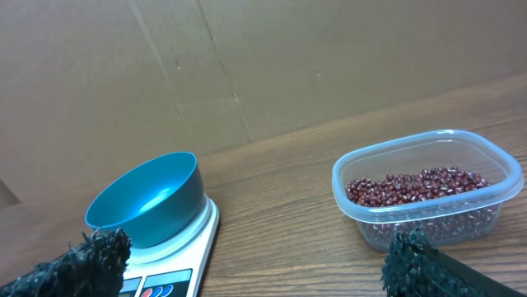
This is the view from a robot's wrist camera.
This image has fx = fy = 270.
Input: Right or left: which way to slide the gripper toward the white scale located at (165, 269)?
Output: Left
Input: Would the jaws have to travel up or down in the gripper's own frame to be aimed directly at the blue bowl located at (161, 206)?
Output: Down
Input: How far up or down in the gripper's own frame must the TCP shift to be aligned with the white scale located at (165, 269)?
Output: Down: 21.0 centimeters
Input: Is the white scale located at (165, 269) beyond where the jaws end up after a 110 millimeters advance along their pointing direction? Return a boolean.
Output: True
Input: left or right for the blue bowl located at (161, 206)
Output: Left
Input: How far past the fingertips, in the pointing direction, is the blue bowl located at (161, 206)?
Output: Around 19.3 centimeters
